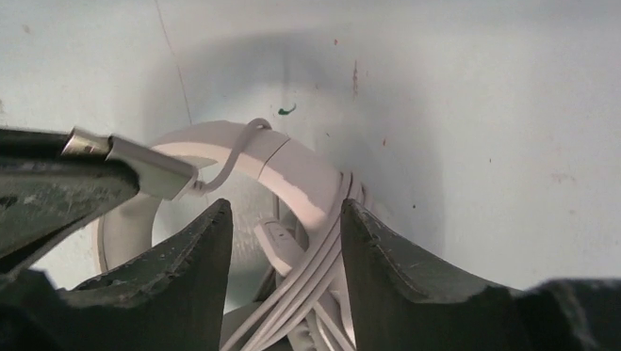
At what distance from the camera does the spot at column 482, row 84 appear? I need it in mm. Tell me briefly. Estimated at 223mm.
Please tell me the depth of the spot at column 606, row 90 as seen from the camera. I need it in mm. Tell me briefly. 211mm.
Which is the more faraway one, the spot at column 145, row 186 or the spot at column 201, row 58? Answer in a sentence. My answer is the spot at column 201, row 58.
